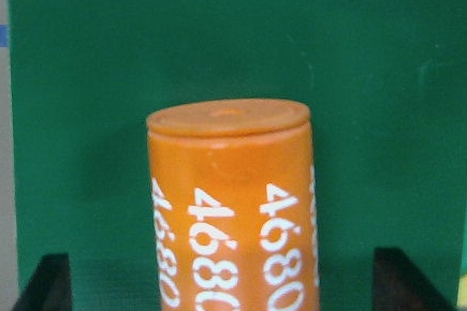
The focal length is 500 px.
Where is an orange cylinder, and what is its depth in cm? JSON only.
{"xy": [233, 187], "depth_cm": 12.3}
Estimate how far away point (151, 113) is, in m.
0.158
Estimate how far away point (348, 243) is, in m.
0.165
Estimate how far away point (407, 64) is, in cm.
15.7
